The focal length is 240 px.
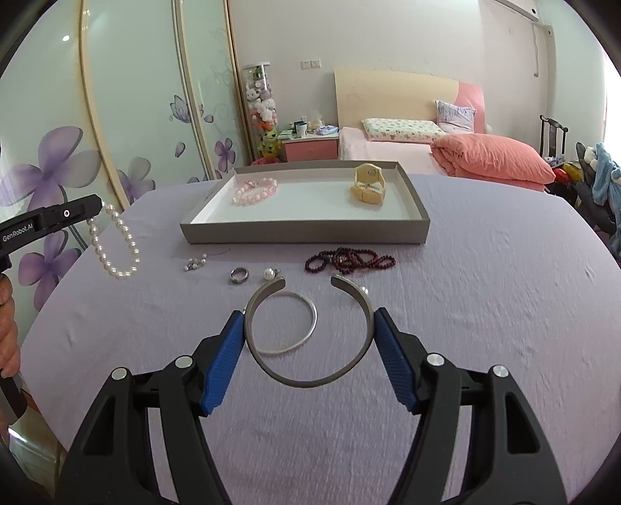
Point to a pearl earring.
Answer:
(269,274)

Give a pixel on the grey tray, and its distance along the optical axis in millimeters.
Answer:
(307, 233), 281 millimeters

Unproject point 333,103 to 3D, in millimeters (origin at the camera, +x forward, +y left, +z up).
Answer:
(1893, -219, 1368)

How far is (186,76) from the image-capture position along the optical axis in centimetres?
105.9

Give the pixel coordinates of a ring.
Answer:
(238, 276)

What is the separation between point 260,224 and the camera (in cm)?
28.1

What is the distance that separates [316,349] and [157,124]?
1.36 meters

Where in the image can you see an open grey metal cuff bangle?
(309,373)

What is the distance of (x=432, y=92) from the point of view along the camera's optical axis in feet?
5.32

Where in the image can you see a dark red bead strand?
(349, 260)

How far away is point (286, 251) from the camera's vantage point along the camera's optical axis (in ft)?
0.94

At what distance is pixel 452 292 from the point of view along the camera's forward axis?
21.1cm

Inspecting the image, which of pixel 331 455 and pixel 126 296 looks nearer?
pixel 331 455

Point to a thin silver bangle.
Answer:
(287,326)

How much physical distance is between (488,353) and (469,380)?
0.472ft

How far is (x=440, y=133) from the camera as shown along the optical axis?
1.50 m

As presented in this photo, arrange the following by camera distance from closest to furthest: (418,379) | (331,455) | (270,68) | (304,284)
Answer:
(418,379), (331,455), (304,284), (270,68)

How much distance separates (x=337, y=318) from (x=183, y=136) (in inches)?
58.75

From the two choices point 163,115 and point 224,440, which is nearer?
point 224,440

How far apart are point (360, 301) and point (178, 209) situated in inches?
16.87

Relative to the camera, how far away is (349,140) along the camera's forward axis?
166.1cm

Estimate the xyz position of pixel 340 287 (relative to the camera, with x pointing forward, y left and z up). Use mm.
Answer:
(136, -18, -20)

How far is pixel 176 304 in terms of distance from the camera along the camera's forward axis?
23.5cm
